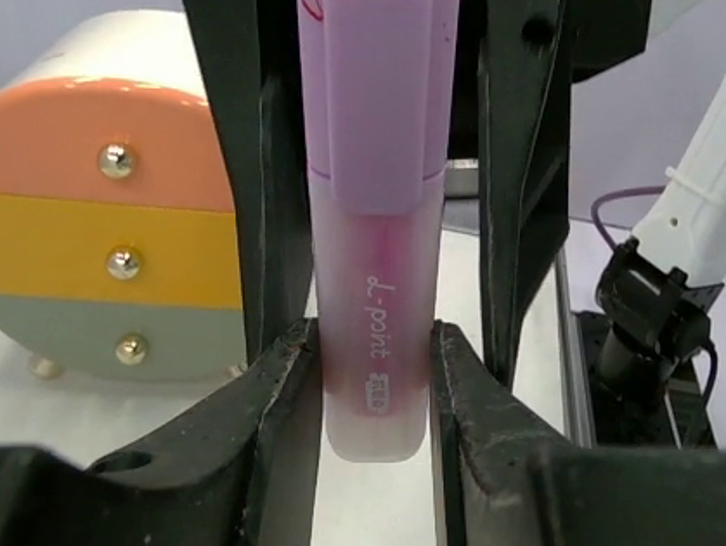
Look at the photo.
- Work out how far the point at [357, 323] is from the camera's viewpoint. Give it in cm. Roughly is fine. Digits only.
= 13
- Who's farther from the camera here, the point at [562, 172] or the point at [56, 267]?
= point at [56, 267]
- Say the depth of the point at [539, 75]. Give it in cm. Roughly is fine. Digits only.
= 15
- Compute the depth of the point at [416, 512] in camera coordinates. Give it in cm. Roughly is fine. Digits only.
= 48
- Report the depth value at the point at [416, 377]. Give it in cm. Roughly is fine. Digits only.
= 14
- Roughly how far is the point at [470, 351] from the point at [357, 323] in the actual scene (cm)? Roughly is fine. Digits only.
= 2
